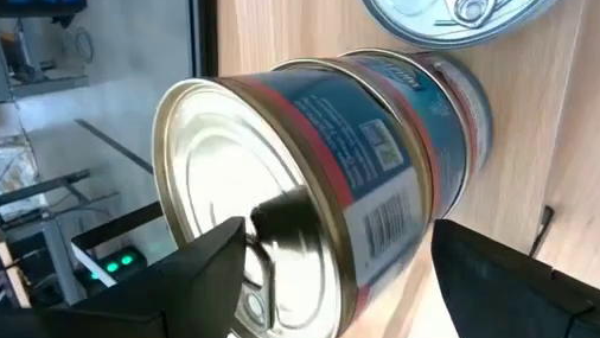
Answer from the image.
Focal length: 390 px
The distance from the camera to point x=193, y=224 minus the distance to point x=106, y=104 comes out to -242.1 cm.
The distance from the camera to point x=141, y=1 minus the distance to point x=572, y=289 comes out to 183.5 cm.
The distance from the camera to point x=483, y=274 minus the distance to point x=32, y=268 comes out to -264.3 cm.
